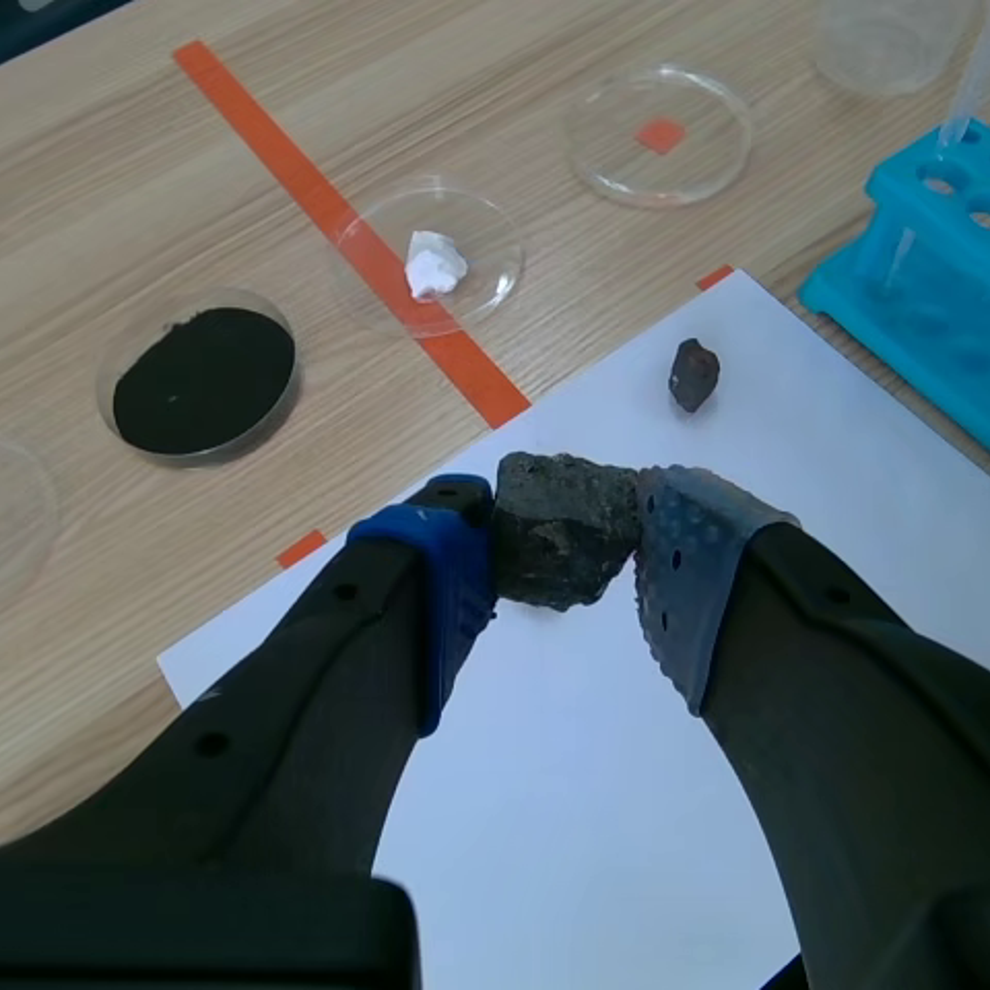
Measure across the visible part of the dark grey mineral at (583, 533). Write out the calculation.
True span ~ 2.6 cm
Opposite edges: (492, 529), (641, 536)
Span in the image = sqrt((641 - 492)**2 + (536 - 529)**2) = 149 px
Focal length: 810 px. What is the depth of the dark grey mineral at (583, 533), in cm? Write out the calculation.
Depth = focal length * true span / span in the image = 810 * 2.6 / 149 = 14.1 cm
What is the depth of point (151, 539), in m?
0.328
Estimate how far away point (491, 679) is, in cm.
29.2
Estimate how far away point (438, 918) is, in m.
0.260
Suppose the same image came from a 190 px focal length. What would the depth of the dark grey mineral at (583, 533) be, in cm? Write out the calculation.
Depth = focal length * true span / span in the image = 190 * 2.6 / 149 = 3.3 cm
